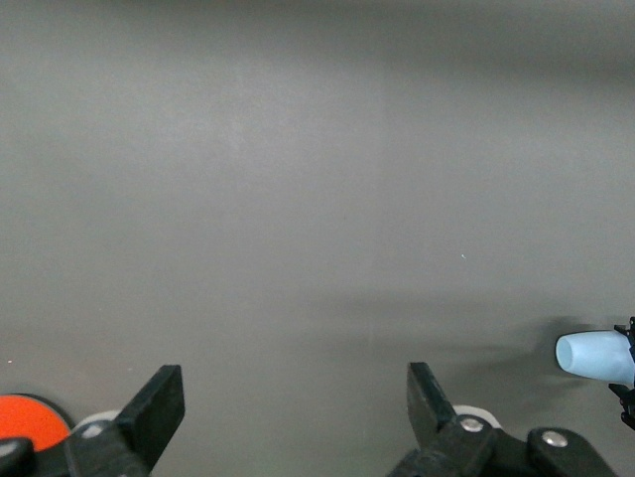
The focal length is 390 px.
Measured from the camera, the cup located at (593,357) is 0.549 meters away.
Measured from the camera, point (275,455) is 0.622 meters away.
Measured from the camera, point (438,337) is 0.602 meters away.
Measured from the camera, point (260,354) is 0.600 meters away.
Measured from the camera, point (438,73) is 0.555 meters away.
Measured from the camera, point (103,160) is 0.561 meters away.
